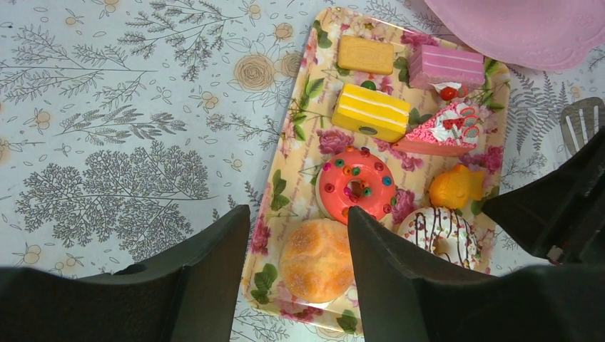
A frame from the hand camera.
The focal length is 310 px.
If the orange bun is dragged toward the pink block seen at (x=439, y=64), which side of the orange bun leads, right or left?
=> Right.
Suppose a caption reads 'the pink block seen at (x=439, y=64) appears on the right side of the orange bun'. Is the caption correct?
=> Yes.
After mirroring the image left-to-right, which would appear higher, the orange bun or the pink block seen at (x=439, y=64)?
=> The pink block.
